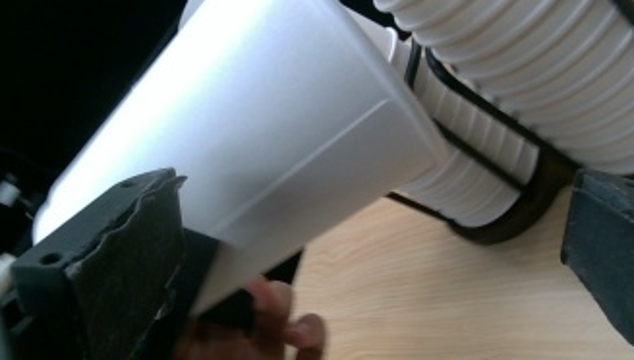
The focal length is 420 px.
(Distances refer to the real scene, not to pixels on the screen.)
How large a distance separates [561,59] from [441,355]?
0.686 ft

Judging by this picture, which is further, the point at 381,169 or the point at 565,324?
the point at 565,324

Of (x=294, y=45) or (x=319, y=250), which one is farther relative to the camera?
(x=319, y=250)

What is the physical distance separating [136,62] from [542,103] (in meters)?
1.209

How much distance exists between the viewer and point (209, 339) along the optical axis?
0.617 feet

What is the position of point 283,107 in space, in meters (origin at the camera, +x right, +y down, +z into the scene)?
(-0.008, -0.018, 0.102)

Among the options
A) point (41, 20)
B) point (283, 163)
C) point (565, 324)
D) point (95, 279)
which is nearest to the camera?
point (95, 279)

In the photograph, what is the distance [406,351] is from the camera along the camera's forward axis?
322 millimetres

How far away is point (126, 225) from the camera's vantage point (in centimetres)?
7.3

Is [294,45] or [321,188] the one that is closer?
[294,45]

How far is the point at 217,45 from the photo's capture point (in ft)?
0.346

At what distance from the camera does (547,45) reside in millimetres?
166

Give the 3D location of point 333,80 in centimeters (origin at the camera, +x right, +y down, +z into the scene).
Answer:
(0.4, -2.3, 9.6)

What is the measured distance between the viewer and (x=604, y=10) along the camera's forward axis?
0.524ft

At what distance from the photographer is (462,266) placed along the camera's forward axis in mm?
312

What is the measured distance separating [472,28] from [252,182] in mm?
115

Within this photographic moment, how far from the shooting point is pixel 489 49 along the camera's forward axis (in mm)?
173

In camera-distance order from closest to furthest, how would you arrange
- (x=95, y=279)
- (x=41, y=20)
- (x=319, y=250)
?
(x=95, y=279), (x=319, y=250), (x=41, y=20)

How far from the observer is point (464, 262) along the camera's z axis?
31.2 centimetres

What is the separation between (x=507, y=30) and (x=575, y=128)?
2.87 inches

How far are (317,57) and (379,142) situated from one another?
0.026 m

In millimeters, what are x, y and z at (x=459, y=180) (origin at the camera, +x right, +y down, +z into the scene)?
(90, 1, 263)

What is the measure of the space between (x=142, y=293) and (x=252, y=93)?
5.1 centimetres
